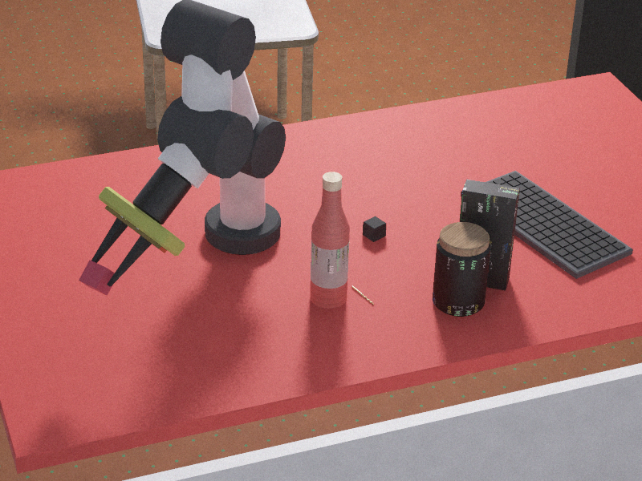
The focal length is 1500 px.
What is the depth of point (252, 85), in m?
4.52
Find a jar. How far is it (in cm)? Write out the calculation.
Location: (461, 268)
Opposite edges: (457, 316), (465, 222)
Span in the image = sqrt((465 - 457)^2 + (316 - 222)^2) = 94 px
Real span ≈ 15.1 cm
Depth = focal length * real span / span in the image = 1500 * 15.1 / 94 = 241.0 cm
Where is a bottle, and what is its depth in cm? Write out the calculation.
Location: (330, 247)
Opposite edges: (311, 239), (349, 240)
Span in the image = sqrt((349 - 311)^2 + (240 - 239)^2) = 38 px
Real span ≈ 5.9 cm
Depth = focal length * real span / span in the image = 1500 * 5.9 / 38 = 232.9 cm
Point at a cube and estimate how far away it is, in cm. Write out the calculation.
Location: (96, 277)
Opposite edges: (93, 287), (103, 266)
Span in the image = sqrt((103 - 93)^2 + (287 - 266)^2) = 23 px
Real span ≈ 3.6 cm
Depth = focal length * real span / span in the image = 1500 * 3.6 / 23 = 234.8 cm
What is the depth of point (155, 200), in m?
2.23
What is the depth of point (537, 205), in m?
2.64
